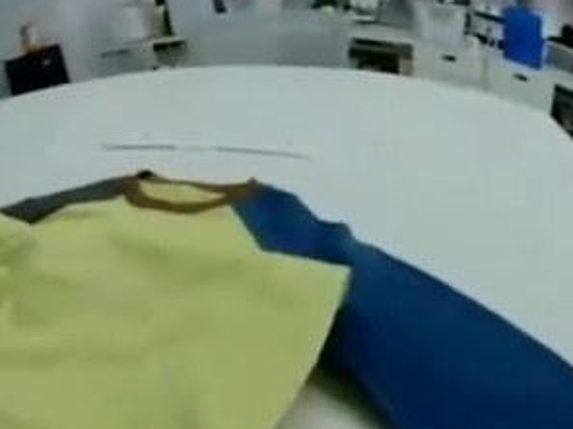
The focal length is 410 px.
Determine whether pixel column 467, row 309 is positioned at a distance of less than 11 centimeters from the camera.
No.
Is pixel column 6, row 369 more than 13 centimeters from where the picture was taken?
Yes.
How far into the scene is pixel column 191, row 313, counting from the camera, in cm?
21.2 centimeters from the camera.
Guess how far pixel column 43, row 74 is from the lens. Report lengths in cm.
I'd estimate 243.4 centimeters.
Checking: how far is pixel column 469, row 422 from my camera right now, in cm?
It's roughly 17.6 centimeters from the lens.
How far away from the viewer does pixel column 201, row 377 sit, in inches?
It's roughly 6.6 inches from the lens.
